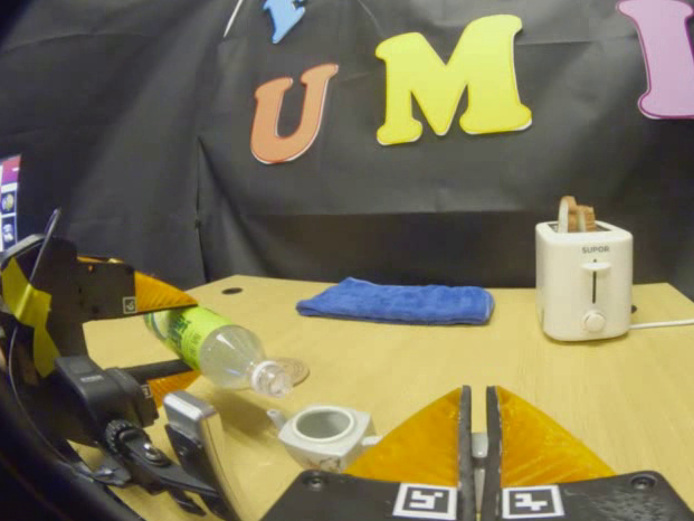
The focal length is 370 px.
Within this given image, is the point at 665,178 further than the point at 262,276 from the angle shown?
No

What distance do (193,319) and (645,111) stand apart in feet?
2.34

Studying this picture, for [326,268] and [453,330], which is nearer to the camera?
[453,330]

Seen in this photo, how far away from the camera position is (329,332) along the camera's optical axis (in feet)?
1.88

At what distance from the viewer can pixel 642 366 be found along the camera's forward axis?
11.07 inches

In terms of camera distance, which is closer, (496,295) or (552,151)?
(552,151)

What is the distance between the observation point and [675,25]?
0.28 meters

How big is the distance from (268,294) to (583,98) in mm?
813

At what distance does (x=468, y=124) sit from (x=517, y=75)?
0.504 ft

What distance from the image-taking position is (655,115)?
0.38 meters

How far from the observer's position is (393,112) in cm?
73.9

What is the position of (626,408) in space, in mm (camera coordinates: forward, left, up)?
(228, -237, -169)

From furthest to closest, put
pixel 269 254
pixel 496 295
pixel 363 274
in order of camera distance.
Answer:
pixel 269 254 → pixel 363 274 → pixel 496 295

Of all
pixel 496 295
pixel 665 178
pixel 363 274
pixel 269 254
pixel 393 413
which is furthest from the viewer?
pixel 269 254

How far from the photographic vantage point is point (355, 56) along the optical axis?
0.79 metres

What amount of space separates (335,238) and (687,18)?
94.3 cm

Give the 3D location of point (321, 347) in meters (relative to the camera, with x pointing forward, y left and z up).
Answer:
(0.520, 0.045, -0.143)

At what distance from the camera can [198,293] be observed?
0.89 m

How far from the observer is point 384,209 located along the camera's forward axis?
77.0 cm

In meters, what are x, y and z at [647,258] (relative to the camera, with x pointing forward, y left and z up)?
(0.476, -0.535, -0.007)

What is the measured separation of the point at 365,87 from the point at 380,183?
0.28 metres

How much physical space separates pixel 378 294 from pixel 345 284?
0.378 ft

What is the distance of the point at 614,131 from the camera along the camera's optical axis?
0.44 m
